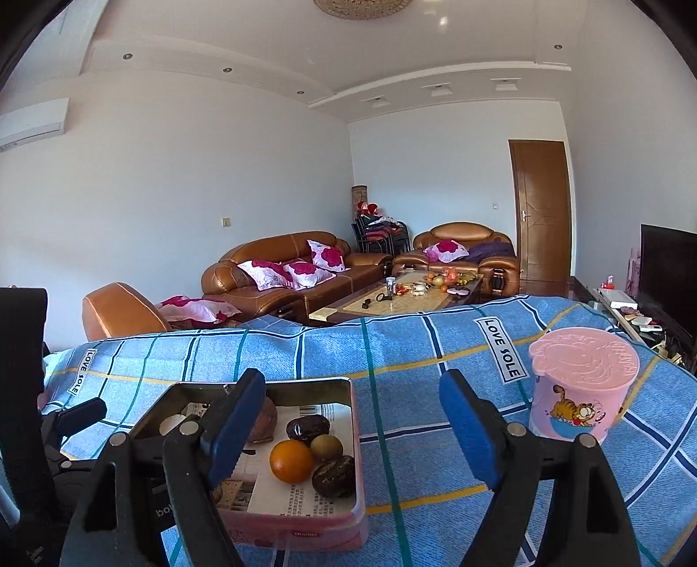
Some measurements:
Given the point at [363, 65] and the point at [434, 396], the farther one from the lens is the point at [363, 65].
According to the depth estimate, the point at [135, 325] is 0.85m from the camera.
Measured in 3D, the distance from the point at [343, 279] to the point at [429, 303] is 1.29m.
